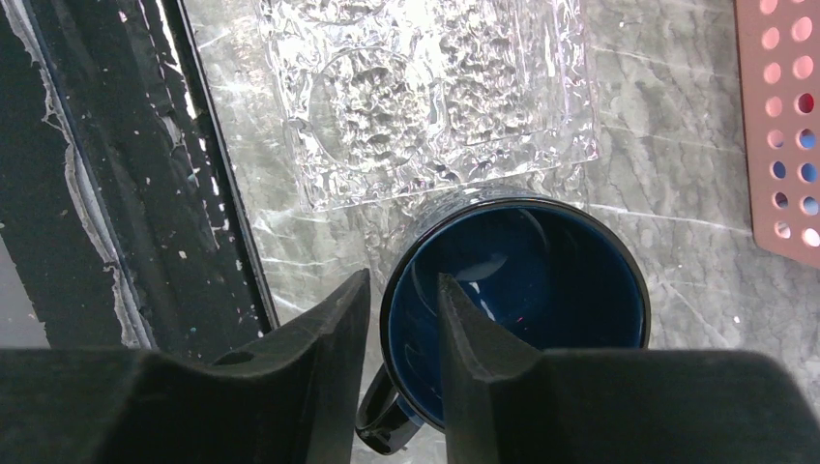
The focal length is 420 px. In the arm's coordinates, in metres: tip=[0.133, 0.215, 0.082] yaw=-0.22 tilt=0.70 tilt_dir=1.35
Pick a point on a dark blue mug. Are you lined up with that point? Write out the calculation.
Dark blue mug: at (541, 266)
Where the gripper would land if it went straight down: (401, 282)
Offset right in the picture ≈ 0.064 m
Offset up in the picture ≈ -0.007 m (measured parallel to the ground, though from here the point appears above the landing spot)
Picture right, in the arm's axes = (cos(yaw), sin(yaw)) = (cos(-0.22), sin(-0.22)) = (0.976, -0.218)
Picture up, in the arm's axes = (-sin(yaw), cos(yaw)) = (0.218, 0.976)
Move = offset right × picture right + offset up × picture up = 0.064 × (0.976, -0.218) + (-0.007) × (0.218, 0.976) = (0.061, -0.021) m
Target = tip + move = (0.133, 0.215) + (0.061, -0.021) = (0.194, 0.194) m
Distance to move = √(0.061² + (-0.021)²) = 0.065 m
Lined up (within 0.02 m)? 0.065 ≥ 0.02, so no
